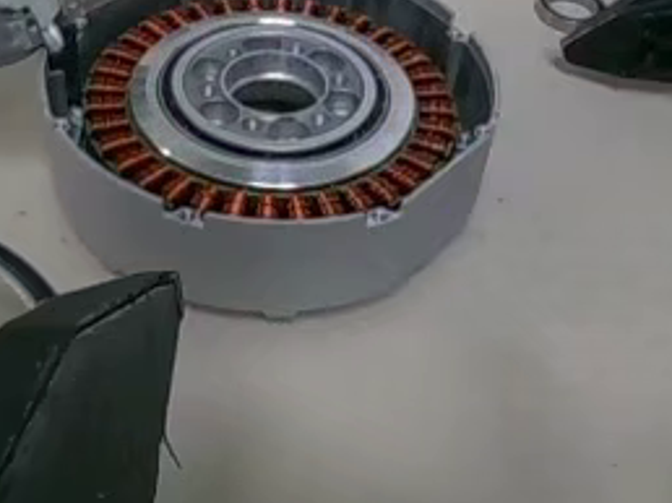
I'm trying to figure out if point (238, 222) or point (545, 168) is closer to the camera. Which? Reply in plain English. Comparing point (238, 222) and point (545, 168), the smaller distance from the camera belongs to point (238, 222).
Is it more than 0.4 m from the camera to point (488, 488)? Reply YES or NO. NO.
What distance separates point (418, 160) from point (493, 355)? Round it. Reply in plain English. A straight line from point (418, 160) to point (493, 355) would be 0.04 m long.
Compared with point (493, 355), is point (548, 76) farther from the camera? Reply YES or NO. YES.
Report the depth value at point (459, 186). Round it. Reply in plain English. The z-distance from the camera to point (459, 186) is 0.19 m.
